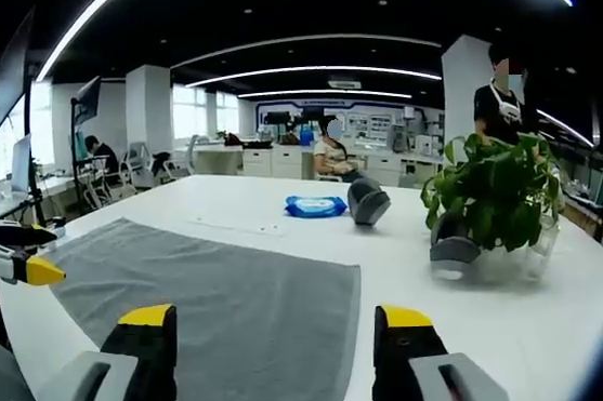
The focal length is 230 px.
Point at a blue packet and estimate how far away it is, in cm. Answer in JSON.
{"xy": [298, 205], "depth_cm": 65.2}
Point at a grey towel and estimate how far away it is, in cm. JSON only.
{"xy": [267, 319], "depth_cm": 28.4}
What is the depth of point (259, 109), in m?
6.119
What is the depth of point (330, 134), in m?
2.228
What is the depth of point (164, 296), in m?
0.319
